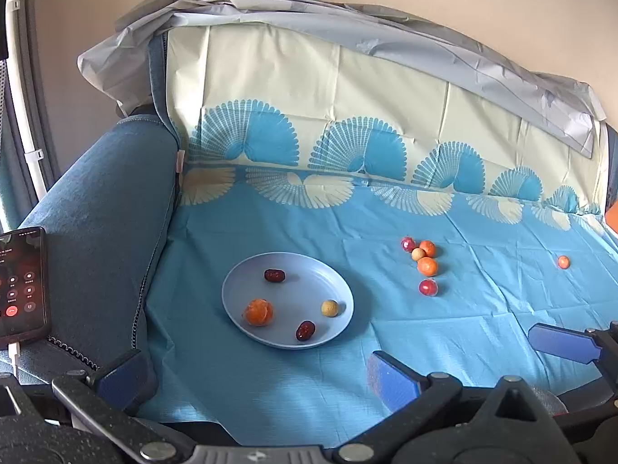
### Check whether the width of the pale blue plate is under 31 centimetres. Yes or no?
Yes

### From the pale blue plate at <313, 282>, how far is the blue cloth at <501, 281>? Measure in cm.
43.4 centimetres

### I'd like to know which is nearer the camera: the pale blue plate or the orange fruit at <260, 311>.
The orange fruit

### Could you estimate how far the blue cloth at <501, 281> is from the camera? Measure in cm.
59.0 centimetres

### how far between the orange fruit at <260, 311> and the dark red date at <305, 330>
Measure in cm.
6.8 centimetres

